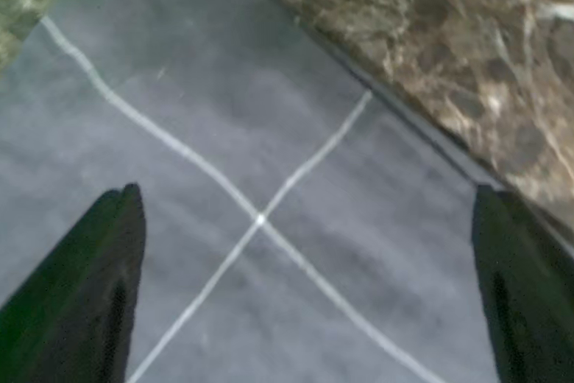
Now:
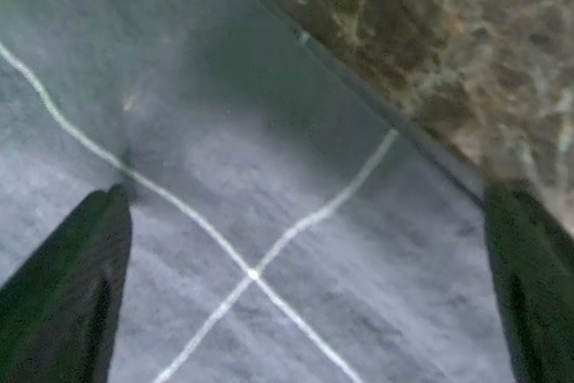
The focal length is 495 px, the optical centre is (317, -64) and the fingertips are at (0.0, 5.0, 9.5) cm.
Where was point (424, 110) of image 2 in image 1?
[417, 5]
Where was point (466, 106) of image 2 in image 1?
[449, 1]
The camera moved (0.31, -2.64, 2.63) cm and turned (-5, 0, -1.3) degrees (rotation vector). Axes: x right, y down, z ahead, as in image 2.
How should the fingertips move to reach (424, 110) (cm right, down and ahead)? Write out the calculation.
Same point in image 1: (417, 5)
Lens distortion: small
Without the rotation = (417, 5) rotated by (5, 0, 1.3) degrees = (415, -36)
Parallax in y = -36 - 110 = -146 px
Pixels from centre = -36 - (-64) = 28 px
Depth = (focal length * move down - pixels from centre * move ahead) / parallax = (495 * (-2.64) - 28 * 2.63) / (-146) = (-1306.8 - 73.64) / (-146) = -1380.44 / (-146) = 9.5 cm
Right of the camera: about 2.1 cm
Down from the camera: about 3.1 cm
From the fingertips = (right, down, depth) - fingertips = (2.1, 3.1, 9.5) - (0.0, 5.0, 9.5) = (2.1, -1.9, 0.0) cm
Between the fingers? maybe
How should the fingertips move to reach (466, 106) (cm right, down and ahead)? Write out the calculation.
Same point in image 1: (449, 1)
Lens distortion: small
Without the rotation = (449, 1) rotated by (5, 0, 1.3) degrees = (447, -40)
Parallax in y = -40 - 106 = -146 px
Pixels from centre = -40 - (-64) = 24 px
Depth = (focal length * move down - pixels from centre * move ahead) / parallax = (495 * (-2.64) - 24 * 2.63) / (-146) = (-1306.8 - 63.12) / (-146) = -1369.92 / (-146) = 9.4 cm
Right of the camera: about 2.8 cm
Down from the camera: about 3.0 cm
From the fingertips = (right, down, depth) - fingertips = (2.8, 3.0, 9.4) - (0.0, 5.0, 9.5) = (2.8, -2.0, -0.1) cm
Between the fingers? no
